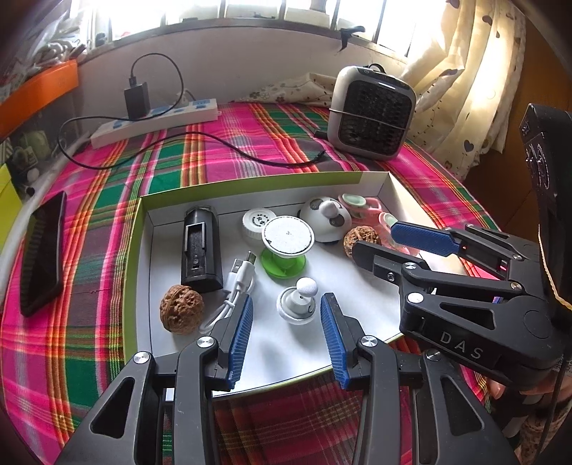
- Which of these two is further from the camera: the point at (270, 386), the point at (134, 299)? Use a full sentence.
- Of the point at (270, 386) and the point at (134, 299), the more remote from the camera is the point at (134, 299).
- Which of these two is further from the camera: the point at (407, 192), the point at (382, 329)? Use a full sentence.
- Of the point at (407, 192) and the point at (382, 329), the more remote from the camera is the point at (407, 192).
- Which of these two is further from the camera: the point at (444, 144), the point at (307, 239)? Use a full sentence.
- Of the point at (444, 144) and the point at (307, 239), the more remote from the camera is the point at (444, 144).
